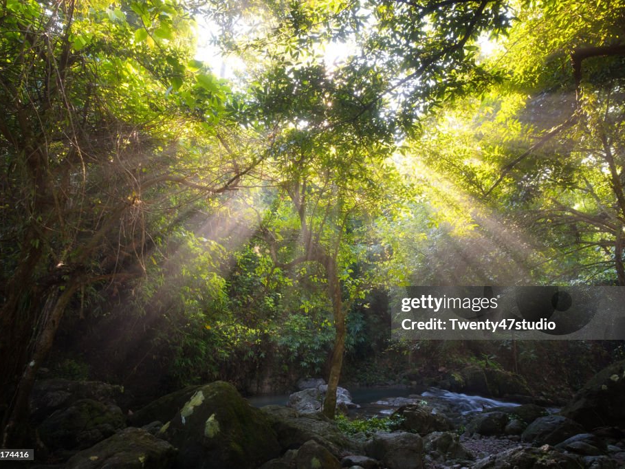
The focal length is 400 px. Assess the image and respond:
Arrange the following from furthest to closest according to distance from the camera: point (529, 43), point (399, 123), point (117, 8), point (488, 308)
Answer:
point (488, 308), point (529, 43), point (399, 123), point (117, 8)

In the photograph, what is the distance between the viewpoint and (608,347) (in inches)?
588

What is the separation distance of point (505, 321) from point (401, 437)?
1028 centimetres

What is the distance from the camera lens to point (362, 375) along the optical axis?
17.5 meters

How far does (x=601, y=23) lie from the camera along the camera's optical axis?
4516 mm

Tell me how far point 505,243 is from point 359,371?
36.1ft

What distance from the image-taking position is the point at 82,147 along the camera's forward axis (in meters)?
4.06

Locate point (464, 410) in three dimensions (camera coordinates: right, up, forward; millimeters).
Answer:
(4443, -5147, 11451)

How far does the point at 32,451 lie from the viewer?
502 cm

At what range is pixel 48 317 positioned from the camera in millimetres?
5609

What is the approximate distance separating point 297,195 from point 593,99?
4.50 metres

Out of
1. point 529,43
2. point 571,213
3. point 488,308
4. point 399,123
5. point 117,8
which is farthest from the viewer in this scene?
point 488,308

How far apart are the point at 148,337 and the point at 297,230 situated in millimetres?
4831

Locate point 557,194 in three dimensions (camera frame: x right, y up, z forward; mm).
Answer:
(4991, 804, 7920)

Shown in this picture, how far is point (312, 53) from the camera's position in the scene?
3855 mm

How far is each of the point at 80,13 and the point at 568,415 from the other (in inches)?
398

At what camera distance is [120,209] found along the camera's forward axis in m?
4.53

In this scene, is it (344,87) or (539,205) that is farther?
(539,205)

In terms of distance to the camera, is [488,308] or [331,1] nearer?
[331,1]

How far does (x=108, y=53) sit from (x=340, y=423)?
276 inches

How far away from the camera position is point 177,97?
4.22 meters

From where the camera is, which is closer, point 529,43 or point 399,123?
point 399,123

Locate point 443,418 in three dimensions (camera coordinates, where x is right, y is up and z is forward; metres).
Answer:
(2.87, -4.01, 8.58)
